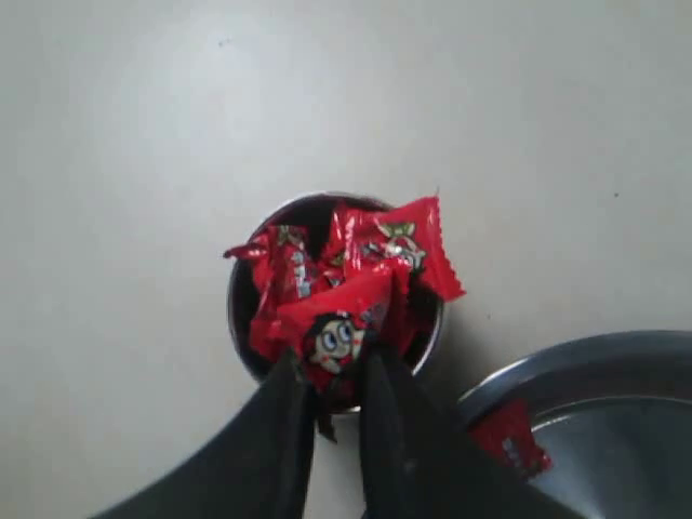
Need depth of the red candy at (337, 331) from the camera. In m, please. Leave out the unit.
0.107
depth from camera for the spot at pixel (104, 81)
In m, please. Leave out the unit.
0.280
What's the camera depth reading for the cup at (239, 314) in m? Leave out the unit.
0.164
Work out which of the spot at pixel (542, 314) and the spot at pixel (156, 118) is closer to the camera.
spot at pixel (542, 314)
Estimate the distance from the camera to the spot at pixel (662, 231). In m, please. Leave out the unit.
0.226
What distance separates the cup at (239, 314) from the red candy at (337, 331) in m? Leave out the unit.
0.065
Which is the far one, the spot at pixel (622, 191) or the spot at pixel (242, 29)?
spot at pixel (242, 29)
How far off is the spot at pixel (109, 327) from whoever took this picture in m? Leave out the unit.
0.248
